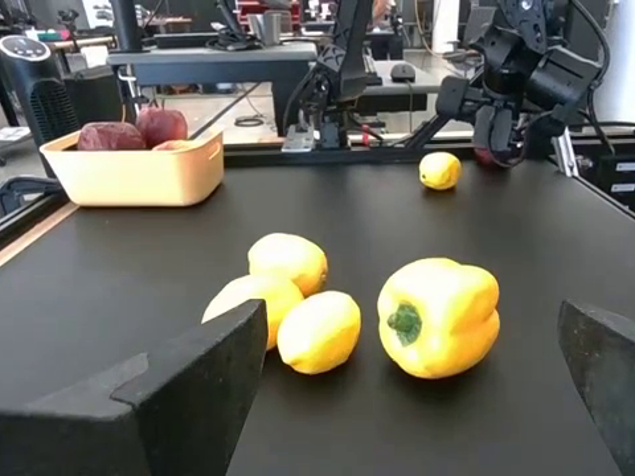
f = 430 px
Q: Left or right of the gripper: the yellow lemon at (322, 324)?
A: Left, judging by the image.
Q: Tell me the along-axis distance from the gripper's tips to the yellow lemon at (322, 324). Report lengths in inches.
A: It's 6.1 in.
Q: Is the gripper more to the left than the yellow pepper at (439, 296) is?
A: Yes
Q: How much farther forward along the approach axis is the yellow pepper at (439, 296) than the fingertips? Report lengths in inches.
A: 6.1 in more.
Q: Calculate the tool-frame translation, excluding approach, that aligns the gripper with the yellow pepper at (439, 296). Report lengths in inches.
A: The gripper should go 1.2 in right and 2.9 in down.
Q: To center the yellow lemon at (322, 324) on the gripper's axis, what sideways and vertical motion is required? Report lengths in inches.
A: The sideways and vertical offset from the gripper's axis to the yellow lemon at (322, 324) is 1.9 in left and 3.7 in down.
